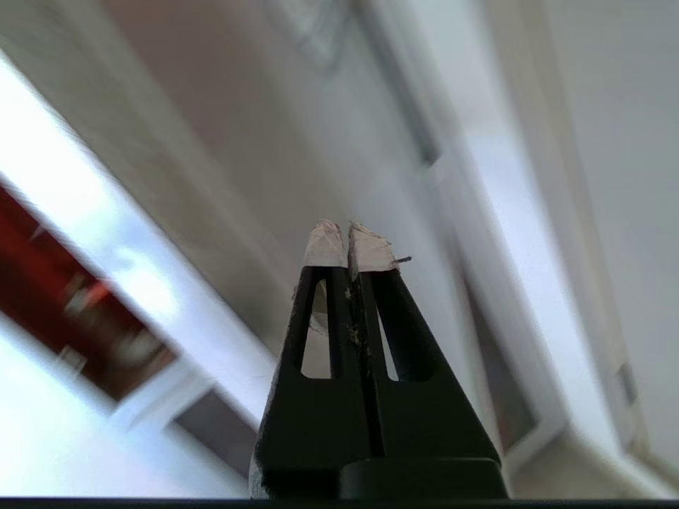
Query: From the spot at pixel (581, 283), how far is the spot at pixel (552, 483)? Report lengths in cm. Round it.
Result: Close to 74cm.
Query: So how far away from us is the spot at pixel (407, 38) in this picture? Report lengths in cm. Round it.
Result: Roughly 60cm.
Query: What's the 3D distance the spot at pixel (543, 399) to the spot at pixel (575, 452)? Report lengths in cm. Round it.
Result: Around 26cm, point to point.
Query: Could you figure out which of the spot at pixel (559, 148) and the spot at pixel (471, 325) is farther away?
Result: The spot at pixel (471, 325) lies farther out.
